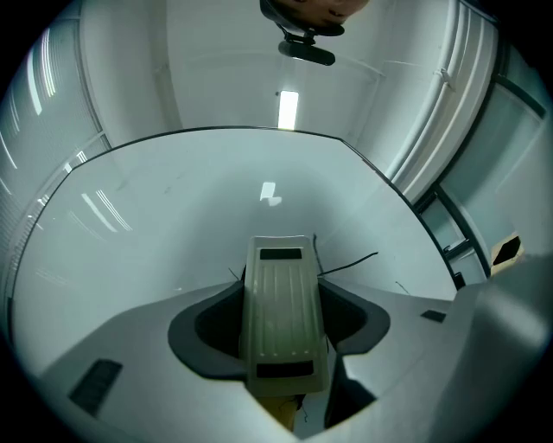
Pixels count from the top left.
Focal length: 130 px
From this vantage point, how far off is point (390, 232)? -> 18.0 centimeters.
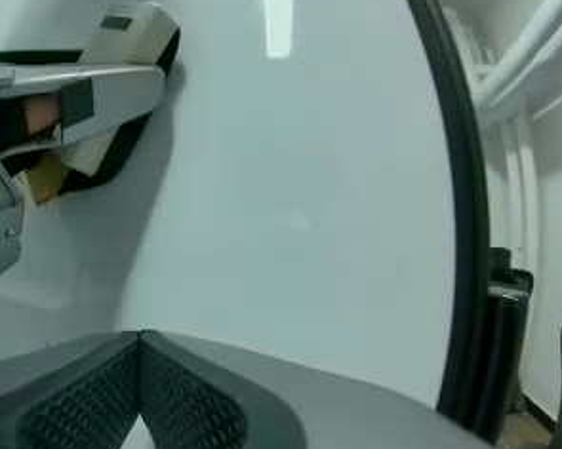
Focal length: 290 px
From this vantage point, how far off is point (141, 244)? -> 15.8 centimeters.
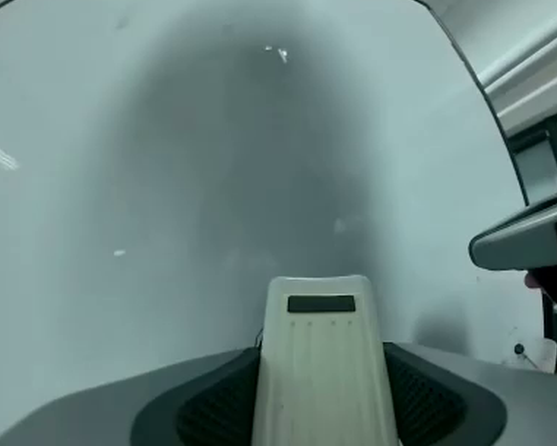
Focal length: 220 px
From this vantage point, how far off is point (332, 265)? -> 18.2 centimeters.
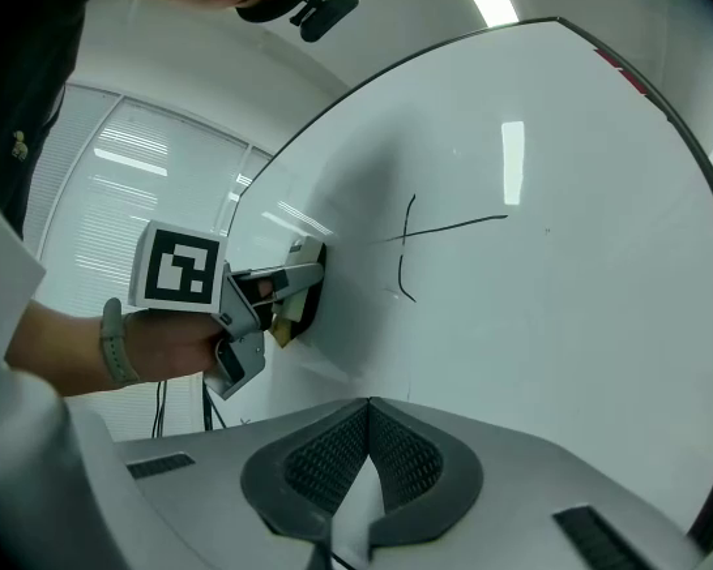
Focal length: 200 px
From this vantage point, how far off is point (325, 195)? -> 31.2 centimeters.
